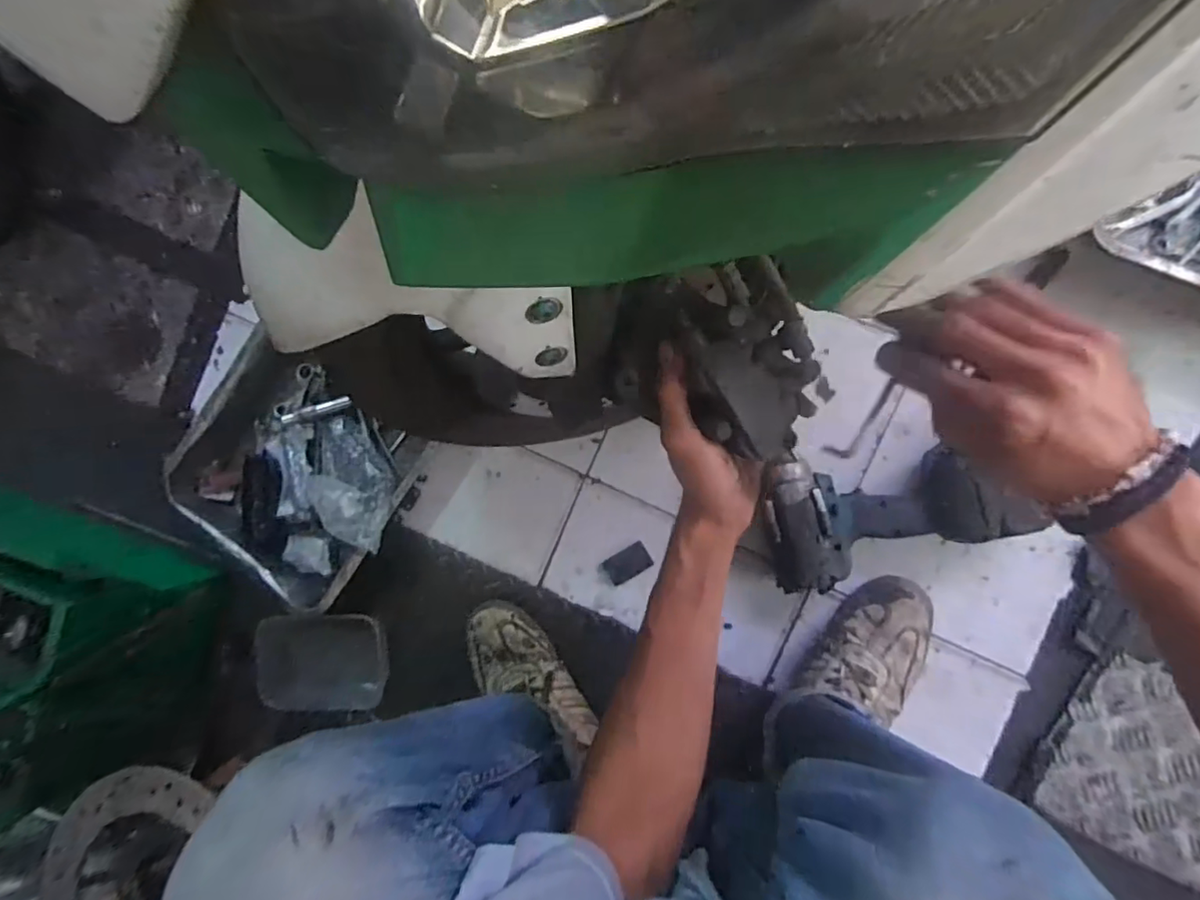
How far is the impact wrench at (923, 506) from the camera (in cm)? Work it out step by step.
Edges: (778, 584), (1041, 510)
Physical size across the view ≈ 29.9 cm
Size in pixels = √((1041 − 778)² + (584 − 510)²) = 273 px
Focal length ≈ 570 px
Distance = focal length × physical size / size in pixels = 570 × 29.9 / 273 = 62.4 cm
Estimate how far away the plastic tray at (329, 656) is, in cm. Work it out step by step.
Edges: (253, 662), (389, 663)
Physical size across the view ≈ 17.6 cm
Size in pixels = √((389 − 253)² + (663 − 662)²) = 136 px
Distance = focal length × physical size / size in pixels = 570 × 17.6 / 136 = 73.8 cm
